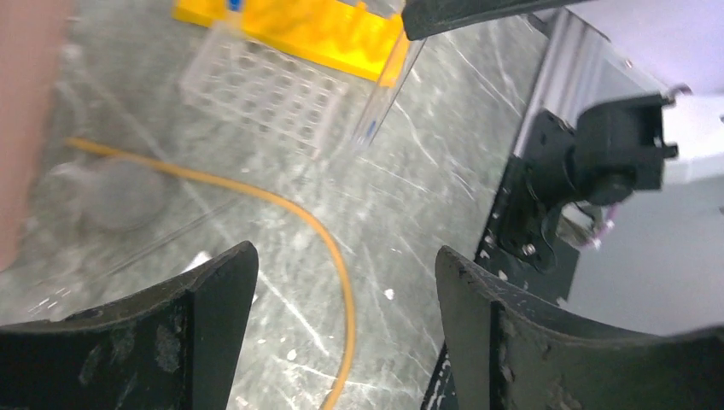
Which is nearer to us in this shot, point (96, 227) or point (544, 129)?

Of point (96, 227) and point (544, 129), the camera is closer to point (96, 227).

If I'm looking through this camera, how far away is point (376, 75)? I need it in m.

By my estimate, point (376, 75) is 0.40 metres from the camera.

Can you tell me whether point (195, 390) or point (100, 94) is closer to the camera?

Out of point (195, 390) and point (100, 94), closest to the camera is point (195, 390).

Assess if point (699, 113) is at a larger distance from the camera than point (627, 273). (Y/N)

N.

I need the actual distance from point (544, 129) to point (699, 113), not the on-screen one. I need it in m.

In the real scene, point (544, 129) and point (699, 113) are separated by 0.18 metres, point to point.

